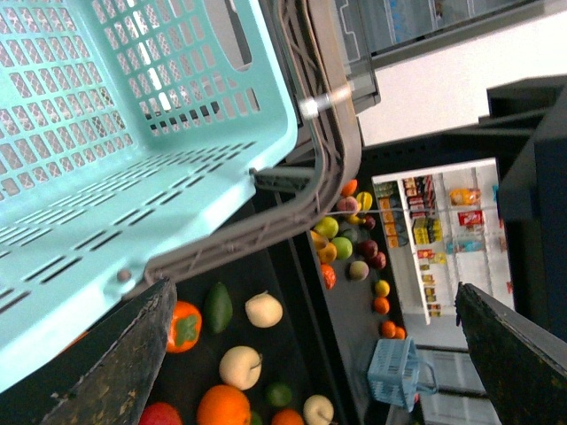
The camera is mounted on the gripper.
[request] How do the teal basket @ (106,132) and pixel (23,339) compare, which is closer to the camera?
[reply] pixel (23,339)
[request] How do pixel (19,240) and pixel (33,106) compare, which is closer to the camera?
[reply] pixel (19,240)
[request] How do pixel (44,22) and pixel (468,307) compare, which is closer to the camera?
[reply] pixel (468,307)
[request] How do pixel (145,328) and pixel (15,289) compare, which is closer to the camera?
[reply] pixel (145,328)
